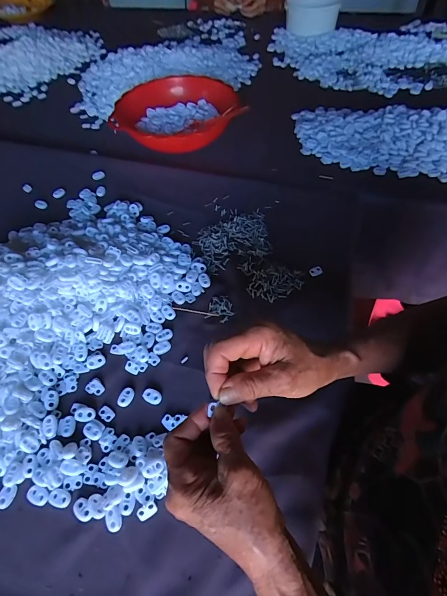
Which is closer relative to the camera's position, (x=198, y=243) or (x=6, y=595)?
(x=6, y=595)

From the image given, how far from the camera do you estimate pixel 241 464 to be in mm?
235

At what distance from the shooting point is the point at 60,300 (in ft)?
1.471

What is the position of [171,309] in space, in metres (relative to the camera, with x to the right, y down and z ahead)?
(-0.070, 0.016, 0.462)

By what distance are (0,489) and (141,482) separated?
14.3cm

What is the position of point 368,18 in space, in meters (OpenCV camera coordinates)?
(0.844, -1.624, 2.006)

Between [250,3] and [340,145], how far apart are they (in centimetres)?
78.5

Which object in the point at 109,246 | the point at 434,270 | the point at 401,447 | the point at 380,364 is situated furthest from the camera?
the point at 434,270

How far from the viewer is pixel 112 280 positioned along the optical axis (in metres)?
0.465

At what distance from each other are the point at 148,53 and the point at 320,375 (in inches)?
37.63

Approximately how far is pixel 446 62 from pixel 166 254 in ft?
2.871

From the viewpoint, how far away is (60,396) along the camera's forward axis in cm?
40.6

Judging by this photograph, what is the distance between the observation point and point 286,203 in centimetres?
59.2

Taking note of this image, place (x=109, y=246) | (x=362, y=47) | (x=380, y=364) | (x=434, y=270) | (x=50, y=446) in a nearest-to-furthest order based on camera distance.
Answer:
1. (x=380, y=364)
2. (x=50, y=446)
3. (x=109, y=246)
4. (x=434, y=270)
5. (x=362, y=47)

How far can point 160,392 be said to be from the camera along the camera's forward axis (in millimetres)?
404

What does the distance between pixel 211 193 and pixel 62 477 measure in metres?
0.469

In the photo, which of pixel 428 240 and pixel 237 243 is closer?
pixel 237 243

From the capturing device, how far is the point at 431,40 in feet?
2.902

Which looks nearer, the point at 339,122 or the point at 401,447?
the point at 401,447

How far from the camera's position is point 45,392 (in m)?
0.404

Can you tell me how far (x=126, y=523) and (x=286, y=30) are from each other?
1.235 meters

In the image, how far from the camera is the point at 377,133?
2.187 ft

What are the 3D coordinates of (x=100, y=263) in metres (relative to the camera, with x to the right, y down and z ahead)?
(-0.166, -0.046, 0.463)
